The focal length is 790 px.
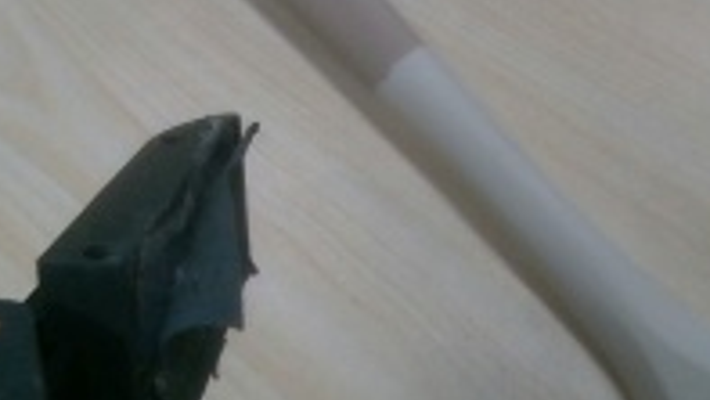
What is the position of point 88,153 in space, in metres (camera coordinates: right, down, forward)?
(-0.057, -0.011, 0.174)

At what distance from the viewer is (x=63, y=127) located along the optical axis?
17.8 cm

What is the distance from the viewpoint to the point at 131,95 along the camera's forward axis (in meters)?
0.182

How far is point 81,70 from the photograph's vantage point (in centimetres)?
18.6

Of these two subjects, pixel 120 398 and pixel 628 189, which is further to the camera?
pixel 628 189

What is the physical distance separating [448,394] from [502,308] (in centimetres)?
2.0

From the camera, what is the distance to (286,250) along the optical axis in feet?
0.524

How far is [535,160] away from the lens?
0.549 feet

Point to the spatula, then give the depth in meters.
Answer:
[448, 127], 0.172 meters

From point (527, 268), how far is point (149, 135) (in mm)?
86

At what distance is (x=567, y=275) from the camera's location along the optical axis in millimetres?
153

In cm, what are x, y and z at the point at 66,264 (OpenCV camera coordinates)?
(-2.4, 0.5, 6.8)

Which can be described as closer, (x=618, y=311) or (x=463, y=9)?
(x=618, y=311)

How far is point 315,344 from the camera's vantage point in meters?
0.150

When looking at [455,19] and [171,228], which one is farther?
[455,19]

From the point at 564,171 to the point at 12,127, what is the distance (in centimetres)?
12.1

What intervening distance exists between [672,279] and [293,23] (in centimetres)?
10.4

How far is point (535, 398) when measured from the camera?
14.2 cm
